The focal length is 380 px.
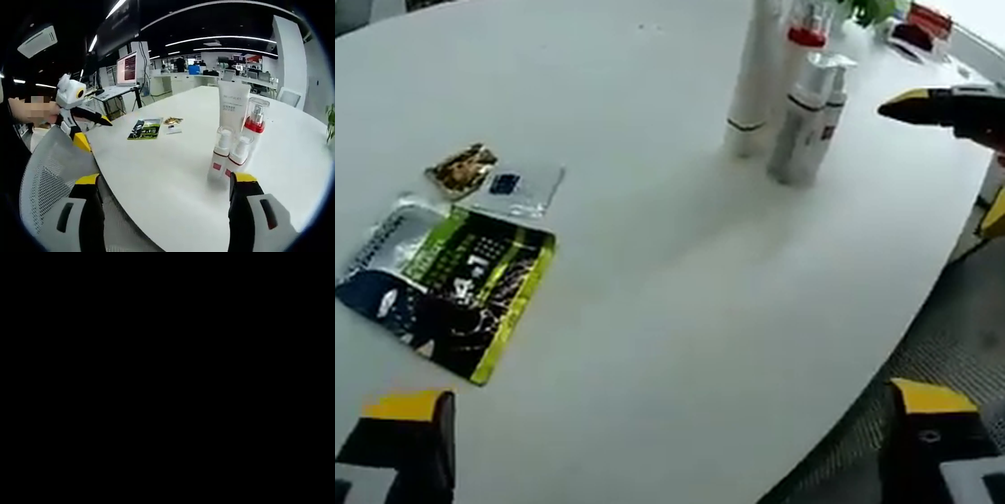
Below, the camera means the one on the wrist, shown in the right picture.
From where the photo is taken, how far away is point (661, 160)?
0.345m

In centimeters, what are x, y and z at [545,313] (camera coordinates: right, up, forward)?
(-7.7, -4.0, 22.8)

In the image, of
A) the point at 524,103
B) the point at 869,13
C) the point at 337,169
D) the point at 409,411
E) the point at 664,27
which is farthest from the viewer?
the point at 869,13

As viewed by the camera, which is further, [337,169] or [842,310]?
[337,169]

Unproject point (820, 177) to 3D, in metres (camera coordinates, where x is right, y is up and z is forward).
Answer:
(0.156, 0.074, 0.364)

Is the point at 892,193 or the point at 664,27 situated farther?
the point at 664,27

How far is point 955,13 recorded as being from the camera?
57.96 inches

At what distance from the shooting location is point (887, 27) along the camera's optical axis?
3.188 feet

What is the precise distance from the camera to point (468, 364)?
19.5 centimetres

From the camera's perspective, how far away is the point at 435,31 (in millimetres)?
567

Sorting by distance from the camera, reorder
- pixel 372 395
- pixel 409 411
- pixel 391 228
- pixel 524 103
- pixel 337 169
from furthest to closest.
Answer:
pixel 524 103 → pixel 337 169 → pixel 391 228 → pixel 372 395 → pixel 409 411

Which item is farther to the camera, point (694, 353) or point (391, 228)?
point (391, 228)

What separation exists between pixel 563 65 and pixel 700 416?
1.546ft

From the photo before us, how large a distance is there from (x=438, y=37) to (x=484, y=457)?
0.729 meters

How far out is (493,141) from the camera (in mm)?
336

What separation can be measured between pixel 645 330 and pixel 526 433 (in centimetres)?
9.5

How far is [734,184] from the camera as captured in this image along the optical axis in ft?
1.100

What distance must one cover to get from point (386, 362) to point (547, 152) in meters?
0.234

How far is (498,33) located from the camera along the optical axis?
0.556 metres

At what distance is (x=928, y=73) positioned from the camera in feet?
2.774

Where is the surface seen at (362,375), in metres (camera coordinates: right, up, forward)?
(-0.190, -0.083, 0.171)

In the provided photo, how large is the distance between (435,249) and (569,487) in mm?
188

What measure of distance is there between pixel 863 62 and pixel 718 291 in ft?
2.561
